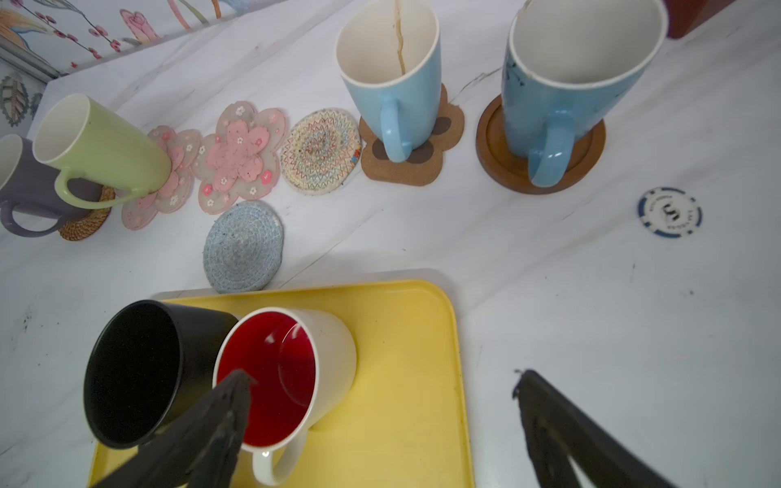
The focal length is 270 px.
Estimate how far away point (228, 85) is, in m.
0.410
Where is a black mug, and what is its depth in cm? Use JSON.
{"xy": [135, 371], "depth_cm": 22.5}
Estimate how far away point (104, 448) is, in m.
0.293
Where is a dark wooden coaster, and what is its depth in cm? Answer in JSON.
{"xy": [499, 165], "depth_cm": 26.1}
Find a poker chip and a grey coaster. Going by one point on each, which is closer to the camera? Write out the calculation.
Poker chip: at (670, 212), depth ≈ 22.2 cm
Grey coaster: at (243, 247), depth ≈ 31.7 cm
Compare the depths: 22.2 < 31.7
Closer to the camera: poker chip
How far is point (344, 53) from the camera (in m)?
0.223
